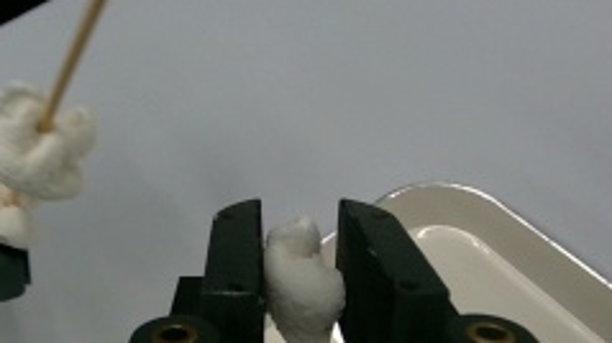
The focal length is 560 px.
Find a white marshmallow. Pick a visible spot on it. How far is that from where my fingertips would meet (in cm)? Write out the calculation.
Where the fingertips would meet: pixel (296, 241), depth ~ 11.2 cm
White marshmallow: pixel (303, 282), depth ~ 8.8 cm
Ahead = object depth - fingertip depth = 8.8 - 11.2 = -2.4 cm
Right of the fingertips ~ -0.1 cm
Down from the fingertips ~ 0.5 cm
Straight-line distance = sqrt(ahead**2 + right**2 + down**2) = sqrt((-2.4)**2 + (-0.1)**2 + 0.5**2) = 2.5 cm
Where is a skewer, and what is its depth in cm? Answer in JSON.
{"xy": [47, 121], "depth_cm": 12.6}
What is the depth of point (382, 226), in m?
0.092
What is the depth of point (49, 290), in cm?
25.1
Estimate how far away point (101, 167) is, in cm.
29.4
